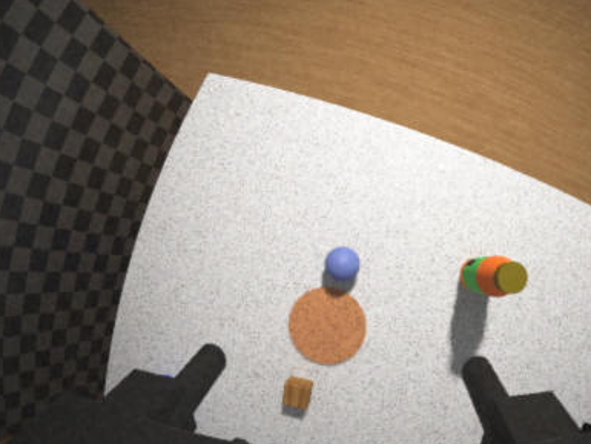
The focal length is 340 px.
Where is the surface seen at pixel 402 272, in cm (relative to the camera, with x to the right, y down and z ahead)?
(13.2, 6.3, 39.9)

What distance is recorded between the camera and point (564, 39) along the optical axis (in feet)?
3.087

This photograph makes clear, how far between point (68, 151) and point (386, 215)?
54.7cm

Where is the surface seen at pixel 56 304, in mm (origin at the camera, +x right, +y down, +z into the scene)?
(-503, 158, 567)

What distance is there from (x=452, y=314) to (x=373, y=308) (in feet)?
0.328

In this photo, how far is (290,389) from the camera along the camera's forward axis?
386 mm

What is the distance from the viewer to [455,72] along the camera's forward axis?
1.047 meters

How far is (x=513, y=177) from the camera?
374mm

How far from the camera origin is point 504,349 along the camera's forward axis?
0.350 metres

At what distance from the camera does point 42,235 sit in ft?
1.653

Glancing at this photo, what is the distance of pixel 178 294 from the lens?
476 millimetres

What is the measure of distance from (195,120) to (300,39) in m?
0.926

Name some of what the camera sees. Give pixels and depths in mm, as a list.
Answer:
- cube (297, 392): 384 mm
- ball (343, 265): 377 mm
- bottle (490, 275): 274 mm
- coaster (327, 324): 411 mm

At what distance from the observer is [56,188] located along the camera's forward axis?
1.664 ft
